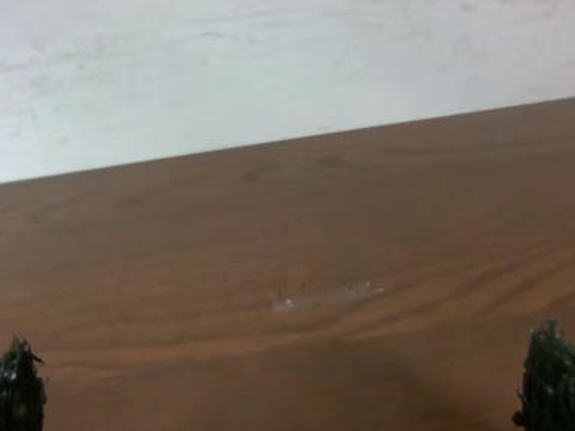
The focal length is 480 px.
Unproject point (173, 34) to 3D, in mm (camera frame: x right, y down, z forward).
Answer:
(-131, -206, 543)

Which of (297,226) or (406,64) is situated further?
(406,64)

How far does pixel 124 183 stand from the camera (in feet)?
1.862

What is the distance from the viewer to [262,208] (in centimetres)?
48.6

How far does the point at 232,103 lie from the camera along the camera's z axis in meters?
0.591

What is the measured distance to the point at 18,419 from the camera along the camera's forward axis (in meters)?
0.084

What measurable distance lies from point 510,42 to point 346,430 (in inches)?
20.47

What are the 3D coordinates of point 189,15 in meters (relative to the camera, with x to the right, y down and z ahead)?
(-0.110, -0.224, 0.535)

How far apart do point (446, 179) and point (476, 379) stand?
25.0 centimetres

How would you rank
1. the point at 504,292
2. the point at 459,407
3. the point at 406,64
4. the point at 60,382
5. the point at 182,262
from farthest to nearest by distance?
1. the point at 406,64
2. the point at 182,262
3. the point at 504,292
4. the point at 60,382
5. the point at 459,407

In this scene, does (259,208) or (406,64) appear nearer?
(259,208)

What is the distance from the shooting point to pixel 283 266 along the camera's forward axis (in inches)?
15.81

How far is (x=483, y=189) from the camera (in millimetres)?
470

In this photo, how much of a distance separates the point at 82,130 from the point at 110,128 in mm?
34

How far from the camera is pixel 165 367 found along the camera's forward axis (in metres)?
0.322

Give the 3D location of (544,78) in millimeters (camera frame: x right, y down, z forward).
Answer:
(328, -176, 622)

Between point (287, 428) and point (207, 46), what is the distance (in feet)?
1.418

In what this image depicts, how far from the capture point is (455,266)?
14.92 inches

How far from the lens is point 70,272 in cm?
42.8

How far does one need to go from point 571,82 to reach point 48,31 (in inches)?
25.28

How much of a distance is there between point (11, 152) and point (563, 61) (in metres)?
0.704

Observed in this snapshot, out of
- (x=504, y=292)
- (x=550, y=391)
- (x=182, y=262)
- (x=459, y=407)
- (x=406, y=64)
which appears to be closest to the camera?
(x=550, y=391)

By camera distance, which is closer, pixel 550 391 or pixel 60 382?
pixel 550 391
